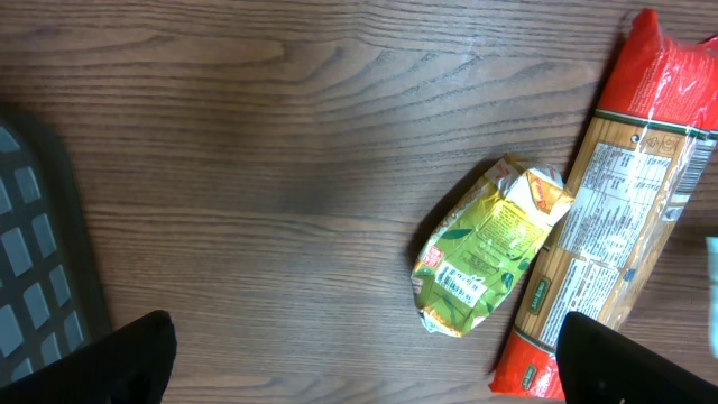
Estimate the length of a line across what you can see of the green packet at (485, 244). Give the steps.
Real size ≈ 6.4 cm
Endpoints: (447, 215), (522, 273)
Size in pixels = √((522 - 447)² + (273 - 215)²) = 95 px
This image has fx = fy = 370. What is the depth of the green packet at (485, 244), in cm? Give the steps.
Depth = focal length · real size / size in pixels = 370 · 6.4 / 95 = 24.9 cm
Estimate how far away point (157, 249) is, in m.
0.296
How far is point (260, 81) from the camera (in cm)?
25.3
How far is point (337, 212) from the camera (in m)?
0.285
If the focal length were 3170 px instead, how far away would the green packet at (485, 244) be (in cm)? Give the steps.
Depth = focal length · real size / size in pixels = 3170 · 6.4 / 95 = 213.6 cm
